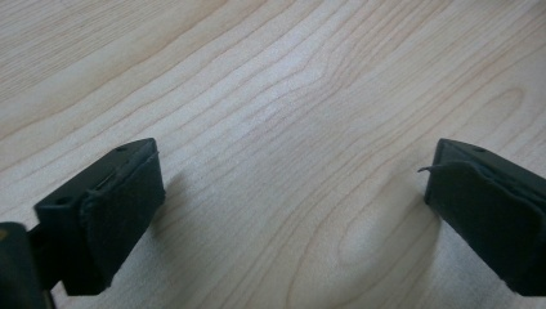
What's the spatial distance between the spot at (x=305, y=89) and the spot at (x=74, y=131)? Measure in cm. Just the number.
9.2

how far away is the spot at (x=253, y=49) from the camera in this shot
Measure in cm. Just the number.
12.3

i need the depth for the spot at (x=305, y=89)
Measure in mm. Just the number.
115

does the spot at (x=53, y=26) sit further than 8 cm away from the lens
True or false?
True

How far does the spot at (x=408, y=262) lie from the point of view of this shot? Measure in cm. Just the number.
8.9

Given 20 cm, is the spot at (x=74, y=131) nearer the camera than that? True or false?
True

